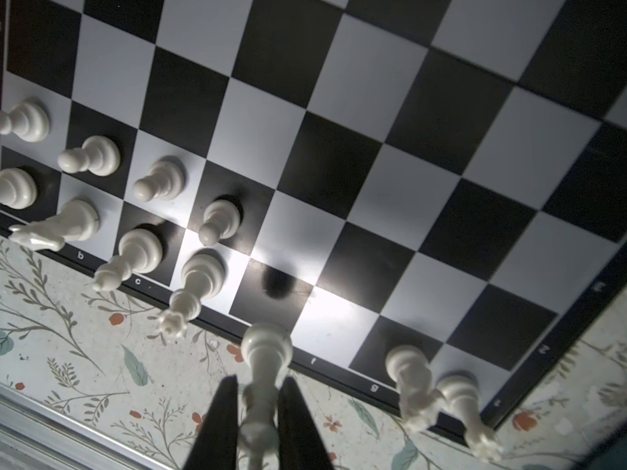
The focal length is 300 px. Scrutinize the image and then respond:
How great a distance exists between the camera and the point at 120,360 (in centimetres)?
17.7

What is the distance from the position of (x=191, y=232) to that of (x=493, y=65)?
0.423 ft

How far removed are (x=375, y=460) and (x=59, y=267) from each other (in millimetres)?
219

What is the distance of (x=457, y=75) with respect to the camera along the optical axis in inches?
4.51

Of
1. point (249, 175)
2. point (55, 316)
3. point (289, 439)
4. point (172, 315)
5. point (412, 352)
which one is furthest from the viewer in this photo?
point (55, 316)

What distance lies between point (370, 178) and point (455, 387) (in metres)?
0.098

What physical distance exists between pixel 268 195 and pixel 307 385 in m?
0.113

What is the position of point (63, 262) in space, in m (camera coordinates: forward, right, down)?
(0.136, -0.129, 0.014)

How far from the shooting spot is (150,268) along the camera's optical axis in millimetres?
128

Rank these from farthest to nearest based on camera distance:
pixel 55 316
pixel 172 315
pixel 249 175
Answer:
pixel 55 316, pixel 249 175, pixel 172 315

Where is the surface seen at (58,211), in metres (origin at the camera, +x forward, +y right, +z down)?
(0.127, -0.124, -0.010)

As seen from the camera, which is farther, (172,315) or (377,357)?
(377,357)

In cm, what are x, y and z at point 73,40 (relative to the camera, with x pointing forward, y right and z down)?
(10.4, -9.7, -7.4)

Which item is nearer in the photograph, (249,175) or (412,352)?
(249,175)

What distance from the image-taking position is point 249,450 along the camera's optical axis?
0.259 ft

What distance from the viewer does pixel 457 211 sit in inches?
5.15

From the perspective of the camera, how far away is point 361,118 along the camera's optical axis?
0.387 feet

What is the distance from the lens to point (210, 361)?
0.579 ft

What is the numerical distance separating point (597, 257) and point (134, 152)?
19.0 centimetres

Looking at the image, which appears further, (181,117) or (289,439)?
(181,117)

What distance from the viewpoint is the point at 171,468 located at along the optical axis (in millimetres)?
208

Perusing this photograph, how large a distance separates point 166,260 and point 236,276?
35mm

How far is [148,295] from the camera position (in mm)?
143
